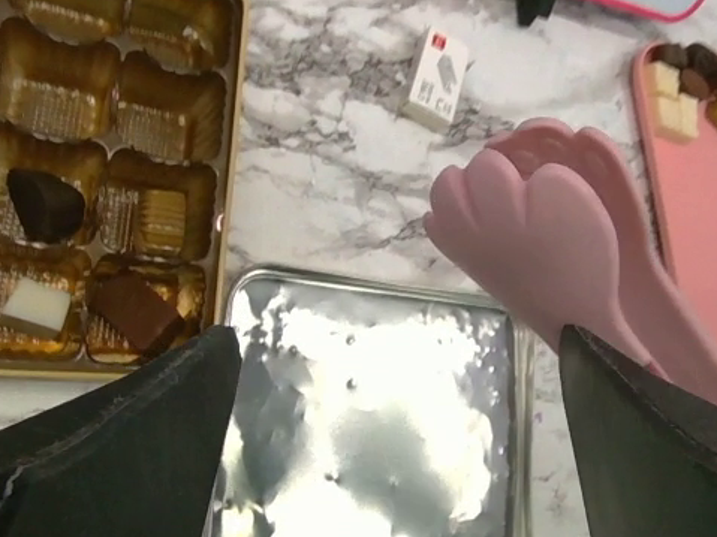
Judging by depth only, is the small white card near column 440, row 77 nearer to the viewer than the gold tin near column 226, row 147? Return a boolean.
=> false
whats closer to the camera point column 322, row 42 or point column 181, row 93
=> point column 181, row 93
Please tell me the depth of point column 6, row 275 as seen from the camera. In centimeters, please. Leave out the unit.
=> 26.4
So how far away from us is point column 532, row 370 in this picture, in centimeters? Leave out the unit.
=> 39.2
Tell me the distance from the camera to point column 666, row 33. In centimeters, please. Leave out the unit.
=> 50.2
Depth to point column 219, row 180, please. In centimeters, please. Leave out the unit.
=> 28.0
Straight-line distance, the small white card near column 440, row 77 to the gold tin near column 226, row 147, in centimeters? Leave out the unit.
=> 15.6
